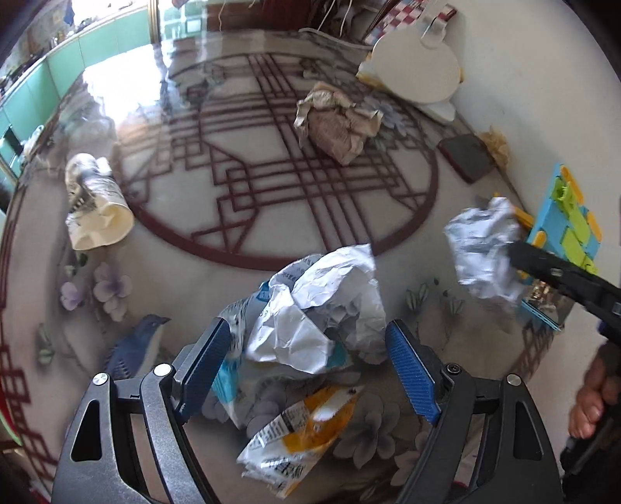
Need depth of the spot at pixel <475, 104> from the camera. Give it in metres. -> Roughly 0.370 m.
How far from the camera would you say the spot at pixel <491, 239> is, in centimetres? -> Roughly 12.9 cm.
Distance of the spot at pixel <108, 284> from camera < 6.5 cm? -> No.
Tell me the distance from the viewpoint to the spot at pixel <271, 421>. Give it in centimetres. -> Roughly 13.8 cm.
